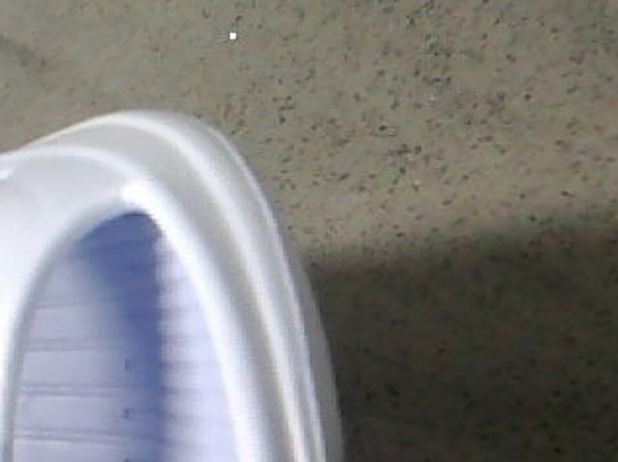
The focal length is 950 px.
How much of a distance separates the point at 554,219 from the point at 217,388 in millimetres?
196

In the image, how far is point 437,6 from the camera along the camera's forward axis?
393 mm

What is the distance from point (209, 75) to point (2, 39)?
0.270m

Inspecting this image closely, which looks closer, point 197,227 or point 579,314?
point 197,227

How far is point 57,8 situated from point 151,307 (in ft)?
1.781

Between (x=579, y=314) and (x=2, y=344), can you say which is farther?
(x=579, y=314)

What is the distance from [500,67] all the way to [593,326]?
0.113 m

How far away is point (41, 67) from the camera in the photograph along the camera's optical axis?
0.631 metres

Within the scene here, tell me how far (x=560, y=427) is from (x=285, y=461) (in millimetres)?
198

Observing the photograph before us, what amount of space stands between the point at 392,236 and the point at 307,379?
25.5 cm

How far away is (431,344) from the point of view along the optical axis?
326 millimetres

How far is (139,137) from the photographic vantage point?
133mm

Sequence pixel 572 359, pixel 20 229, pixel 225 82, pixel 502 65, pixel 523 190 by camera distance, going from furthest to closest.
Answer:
pixel 225 82 → pixel 502 65 → pixel 523 190 → pixel 572 359 → pixel 20 229

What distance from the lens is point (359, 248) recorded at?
36.8 centimetres

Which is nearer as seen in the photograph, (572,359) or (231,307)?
(231,307)

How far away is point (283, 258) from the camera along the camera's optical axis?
112mm

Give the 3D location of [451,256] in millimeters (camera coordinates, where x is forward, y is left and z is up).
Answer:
(335, -50, -9)

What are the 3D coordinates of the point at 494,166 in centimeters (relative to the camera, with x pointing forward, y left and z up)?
(33.9, -6.5, 2.2)

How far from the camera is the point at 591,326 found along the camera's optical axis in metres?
0.288

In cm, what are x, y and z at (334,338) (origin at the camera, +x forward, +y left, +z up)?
(35.8, -1.0, -4.1)

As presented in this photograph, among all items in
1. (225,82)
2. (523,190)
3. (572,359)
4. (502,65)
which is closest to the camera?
(572,359)

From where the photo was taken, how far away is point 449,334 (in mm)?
323

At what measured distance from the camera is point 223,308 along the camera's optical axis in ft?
0.352
